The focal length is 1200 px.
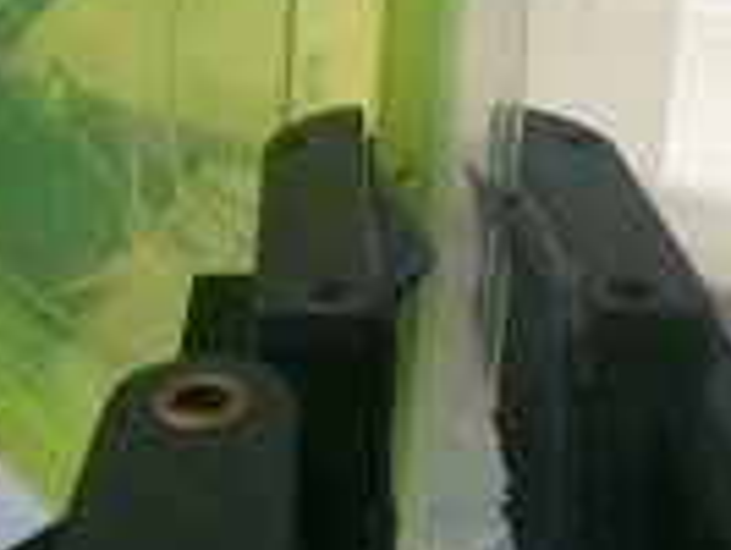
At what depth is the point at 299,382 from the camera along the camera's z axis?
0.248 feet

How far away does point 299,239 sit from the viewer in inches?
3.30

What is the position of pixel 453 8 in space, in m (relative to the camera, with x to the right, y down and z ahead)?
(0.007, -0.022, 0.096)

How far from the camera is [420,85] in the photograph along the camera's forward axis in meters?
0.098

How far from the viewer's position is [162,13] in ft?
0.620

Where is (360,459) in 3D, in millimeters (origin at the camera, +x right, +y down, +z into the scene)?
(0, 11, 77)

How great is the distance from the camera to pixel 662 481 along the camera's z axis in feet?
0.247

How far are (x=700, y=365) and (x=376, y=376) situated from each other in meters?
0.020

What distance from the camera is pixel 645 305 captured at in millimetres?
74

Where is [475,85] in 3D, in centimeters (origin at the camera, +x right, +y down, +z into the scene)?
(0.9, -1.6, 9.8)

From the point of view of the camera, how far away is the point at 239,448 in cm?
6.6

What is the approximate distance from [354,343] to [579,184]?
0.027m

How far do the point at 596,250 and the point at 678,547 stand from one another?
0.065 ft

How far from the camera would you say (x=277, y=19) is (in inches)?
6.95

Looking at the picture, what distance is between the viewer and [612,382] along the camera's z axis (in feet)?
0.244
